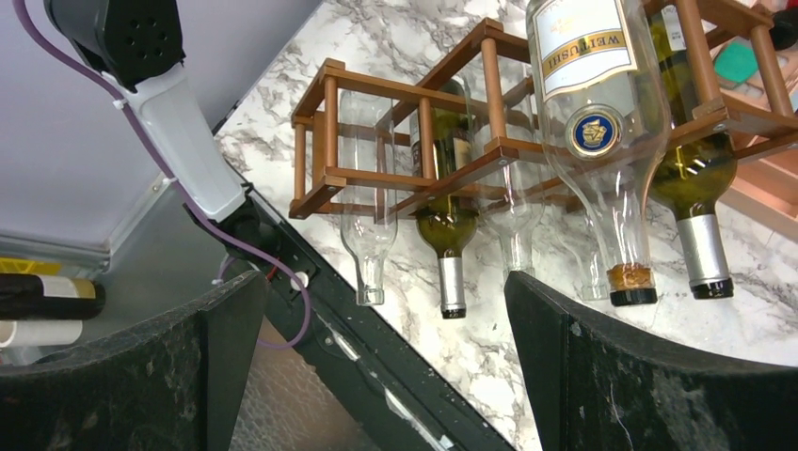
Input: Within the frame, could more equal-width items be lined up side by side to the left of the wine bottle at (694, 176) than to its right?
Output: Yes.
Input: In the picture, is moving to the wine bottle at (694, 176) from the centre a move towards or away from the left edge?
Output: Away from.
